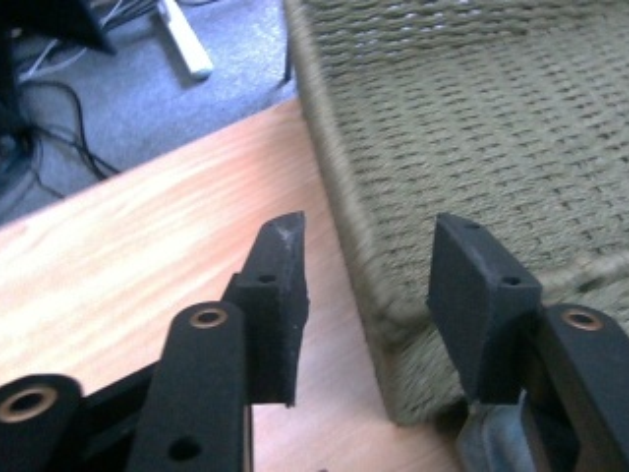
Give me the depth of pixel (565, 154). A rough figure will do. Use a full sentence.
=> Judging by eye, pixel (565, 154) is 27 cm from the camera.
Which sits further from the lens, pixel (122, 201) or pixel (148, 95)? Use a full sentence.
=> Between pixel (148, 95) and pixel (122, 201), the one lying at greater depth is pixel (148, 95).
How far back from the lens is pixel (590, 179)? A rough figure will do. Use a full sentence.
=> Looking through the camera, pixel (590, 179) is about 26 cm away.
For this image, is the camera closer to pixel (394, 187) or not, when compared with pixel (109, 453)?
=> nope
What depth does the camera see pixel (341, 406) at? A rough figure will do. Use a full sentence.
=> The z-distance from the camera to pixel (341, 406) is 21 cm.
